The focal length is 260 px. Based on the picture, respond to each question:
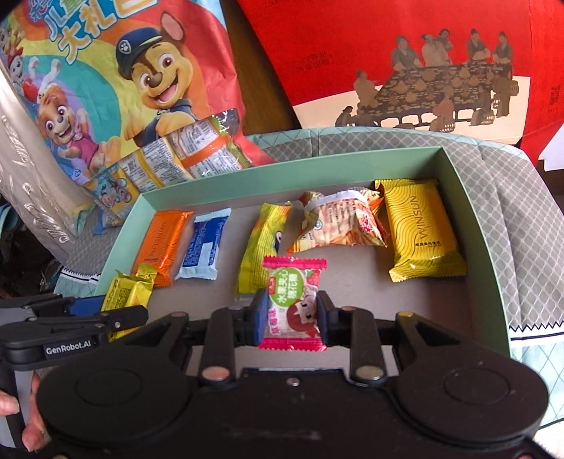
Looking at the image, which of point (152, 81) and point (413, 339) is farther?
point (152, 81)

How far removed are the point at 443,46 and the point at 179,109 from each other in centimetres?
32.5

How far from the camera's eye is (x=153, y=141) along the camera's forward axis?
0.280 meters

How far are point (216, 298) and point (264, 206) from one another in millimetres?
109

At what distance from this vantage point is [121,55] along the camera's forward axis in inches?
8.57

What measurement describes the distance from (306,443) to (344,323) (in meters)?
0.062

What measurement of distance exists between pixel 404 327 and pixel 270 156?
295 millimetres

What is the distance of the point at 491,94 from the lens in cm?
24.2

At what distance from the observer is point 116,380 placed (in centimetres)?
4.5

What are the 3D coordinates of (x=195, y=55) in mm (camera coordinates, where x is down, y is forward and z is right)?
(-209, 241, -114)

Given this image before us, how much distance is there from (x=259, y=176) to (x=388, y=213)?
14.1 centimetres

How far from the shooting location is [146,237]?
0.313 meters

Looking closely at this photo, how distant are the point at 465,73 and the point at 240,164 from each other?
32.2cm

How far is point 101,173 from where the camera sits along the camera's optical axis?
1.042 feet

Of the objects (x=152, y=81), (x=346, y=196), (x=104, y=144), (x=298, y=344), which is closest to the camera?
(x=298, y=344)

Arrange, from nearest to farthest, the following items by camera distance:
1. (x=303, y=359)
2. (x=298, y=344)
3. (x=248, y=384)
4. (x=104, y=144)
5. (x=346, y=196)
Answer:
(x=248, y=384)
(x=298, y=344)
(x=303, y=359)
(x=346, y=196)
(x=104, y=144)

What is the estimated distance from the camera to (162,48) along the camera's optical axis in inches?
9.05

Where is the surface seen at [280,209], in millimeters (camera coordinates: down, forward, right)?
(-25, 273, -12)

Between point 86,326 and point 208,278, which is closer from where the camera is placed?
point 86,326

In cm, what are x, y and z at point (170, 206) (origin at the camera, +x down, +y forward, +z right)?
(-3.8, 33.6, -16.9)

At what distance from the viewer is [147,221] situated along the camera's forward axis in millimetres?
331

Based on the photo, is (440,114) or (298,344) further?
(440,114)

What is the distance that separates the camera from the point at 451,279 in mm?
198
